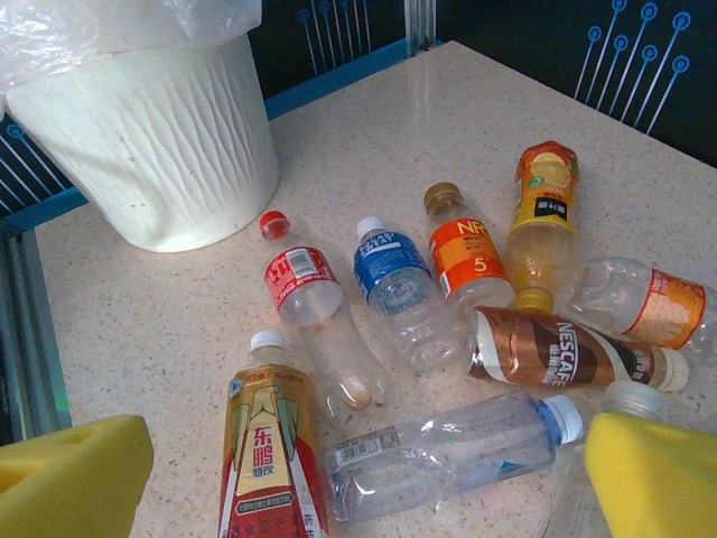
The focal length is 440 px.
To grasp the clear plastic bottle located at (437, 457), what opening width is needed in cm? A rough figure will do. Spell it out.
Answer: five centimetres
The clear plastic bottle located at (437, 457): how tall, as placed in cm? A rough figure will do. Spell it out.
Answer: five centimetres
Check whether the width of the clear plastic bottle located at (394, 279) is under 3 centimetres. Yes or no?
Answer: no
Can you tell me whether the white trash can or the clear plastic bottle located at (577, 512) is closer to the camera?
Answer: the clear plastic bottle
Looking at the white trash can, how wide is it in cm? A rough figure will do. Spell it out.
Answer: twenty centimetres
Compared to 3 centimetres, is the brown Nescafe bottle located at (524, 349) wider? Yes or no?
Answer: yes
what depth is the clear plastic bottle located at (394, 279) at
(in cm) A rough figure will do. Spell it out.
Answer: thirty-seven centimetres
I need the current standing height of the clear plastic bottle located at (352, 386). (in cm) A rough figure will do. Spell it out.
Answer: six centimetres
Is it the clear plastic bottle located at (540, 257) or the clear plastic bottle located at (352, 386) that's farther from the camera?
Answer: the clear plastic bottle located at (540, 257)
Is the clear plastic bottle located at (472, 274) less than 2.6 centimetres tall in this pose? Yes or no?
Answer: no
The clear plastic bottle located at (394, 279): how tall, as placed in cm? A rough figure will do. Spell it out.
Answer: six centimetres
